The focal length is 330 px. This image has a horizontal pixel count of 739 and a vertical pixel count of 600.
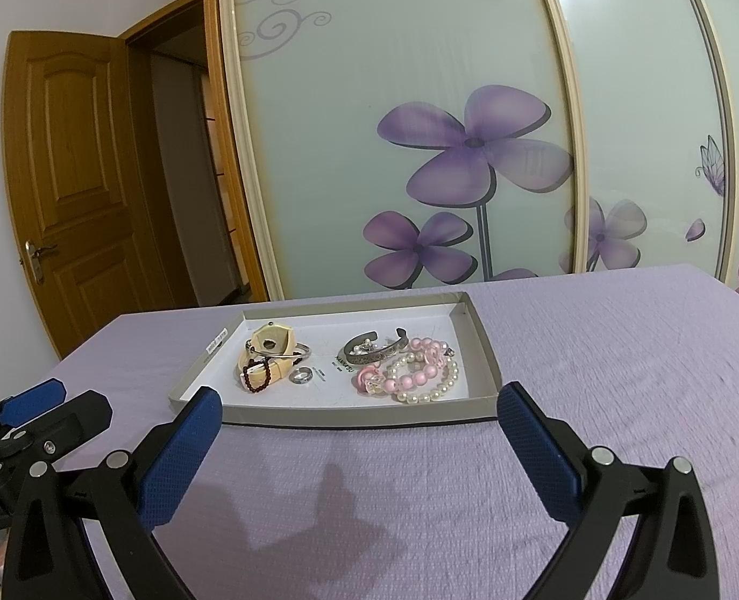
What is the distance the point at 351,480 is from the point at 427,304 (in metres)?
0.242

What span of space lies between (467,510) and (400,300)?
0.268m

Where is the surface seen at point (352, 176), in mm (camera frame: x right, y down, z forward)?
(-40, -289, 736)

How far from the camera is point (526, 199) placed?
0.716m

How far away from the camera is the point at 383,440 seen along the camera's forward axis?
23.5 cm

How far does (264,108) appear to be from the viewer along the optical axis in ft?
2.214

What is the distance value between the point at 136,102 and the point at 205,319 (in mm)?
1715

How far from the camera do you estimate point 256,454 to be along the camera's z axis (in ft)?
0.760

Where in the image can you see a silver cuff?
(375, 352)

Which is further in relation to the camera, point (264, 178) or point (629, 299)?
point (264, 178)

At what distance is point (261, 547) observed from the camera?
0.508 feet

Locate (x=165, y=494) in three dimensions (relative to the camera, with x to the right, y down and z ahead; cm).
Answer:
(-5.0, 4.9, 6.0)

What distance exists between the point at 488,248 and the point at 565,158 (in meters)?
0.312

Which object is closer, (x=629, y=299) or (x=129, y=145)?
(x=629, y=299)

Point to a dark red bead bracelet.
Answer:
(259,376)

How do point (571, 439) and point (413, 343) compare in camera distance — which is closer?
point (571, 439)

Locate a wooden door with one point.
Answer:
(71, 175)

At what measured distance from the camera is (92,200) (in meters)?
1.053

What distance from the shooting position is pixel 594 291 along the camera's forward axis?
0.389 m

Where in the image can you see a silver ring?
[302,375]

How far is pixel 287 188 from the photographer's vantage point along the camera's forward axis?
0.759 meters

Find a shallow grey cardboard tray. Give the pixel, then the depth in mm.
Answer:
[340, 416], 240 mm

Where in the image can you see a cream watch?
(272, 347)
